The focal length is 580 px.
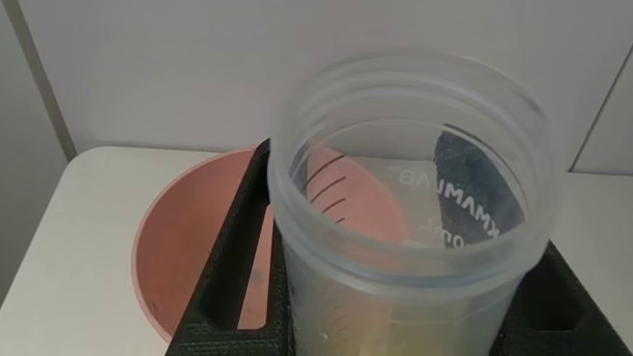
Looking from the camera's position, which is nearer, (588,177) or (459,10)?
(459,10)

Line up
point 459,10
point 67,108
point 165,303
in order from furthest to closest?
point 67,108, point 459,10, point 165,303

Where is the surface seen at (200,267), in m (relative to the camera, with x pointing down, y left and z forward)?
(0.057, 0.074, 0.372)

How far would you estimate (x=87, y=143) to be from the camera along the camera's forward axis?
0.467 m

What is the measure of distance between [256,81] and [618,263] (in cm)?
28.5

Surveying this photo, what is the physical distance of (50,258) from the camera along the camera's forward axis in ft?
1.322

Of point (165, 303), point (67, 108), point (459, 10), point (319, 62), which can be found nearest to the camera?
point (165, 303)

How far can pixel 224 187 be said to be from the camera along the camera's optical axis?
14.53 inches

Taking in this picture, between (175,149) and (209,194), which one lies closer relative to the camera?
(209,194)

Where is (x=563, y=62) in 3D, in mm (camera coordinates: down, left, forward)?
(-77, -164, 383)

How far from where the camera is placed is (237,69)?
1.312 ft

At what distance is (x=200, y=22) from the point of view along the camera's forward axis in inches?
14.57

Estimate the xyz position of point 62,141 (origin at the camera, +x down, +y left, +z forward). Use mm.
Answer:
(-29, 205, 470)

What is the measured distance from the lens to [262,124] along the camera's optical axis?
0.441 m

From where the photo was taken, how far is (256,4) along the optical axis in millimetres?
359

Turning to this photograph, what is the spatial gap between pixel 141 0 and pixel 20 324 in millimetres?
220

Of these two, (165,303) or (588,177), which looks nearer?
(165,303)

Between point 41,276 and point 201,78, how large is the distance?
0.566 feet

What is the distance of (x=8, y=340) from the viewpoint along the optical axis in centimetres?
36.5

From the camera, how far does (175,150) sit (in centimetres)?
46.8

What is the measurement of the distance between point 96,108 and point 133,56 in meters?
0.066

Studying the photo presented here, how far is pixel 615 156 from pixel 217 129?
30.9cm

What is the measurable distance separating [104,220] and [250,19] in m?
0.182
